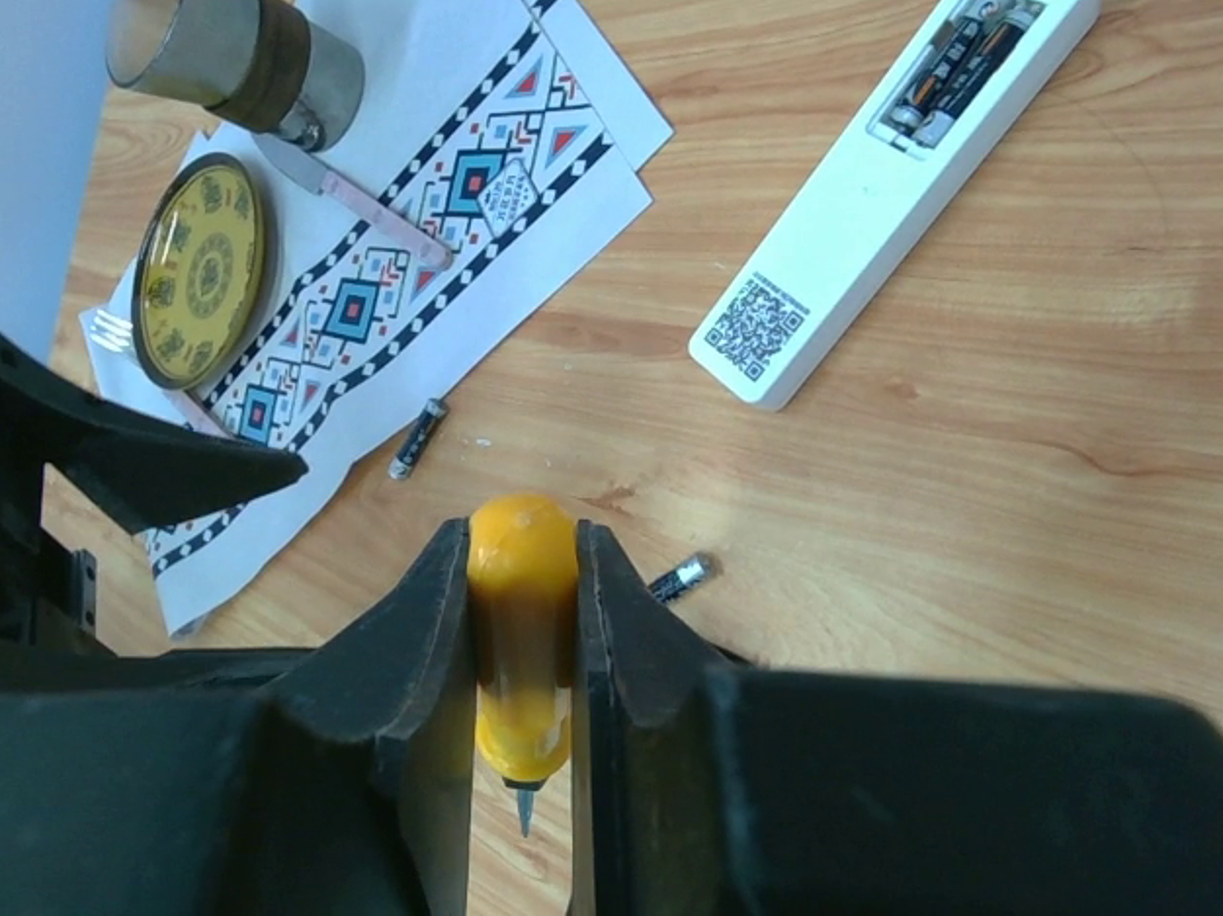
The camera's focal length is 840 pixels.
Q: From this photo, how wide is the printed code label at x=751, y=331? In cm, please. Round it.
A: Roughly 2 cm.
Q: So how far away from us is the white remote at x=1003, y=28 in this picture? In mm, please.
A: Around 236 mm.
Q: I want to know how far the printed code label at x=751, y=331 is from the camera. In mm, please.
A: It's 273 mm away.
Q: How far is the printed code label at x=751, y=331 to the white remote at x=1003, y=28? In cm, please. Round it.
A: Roughly 11 cm in a straight line.
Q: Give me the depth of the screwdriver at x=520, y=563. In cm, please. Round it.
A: It's roughly 12 cm from the lens.
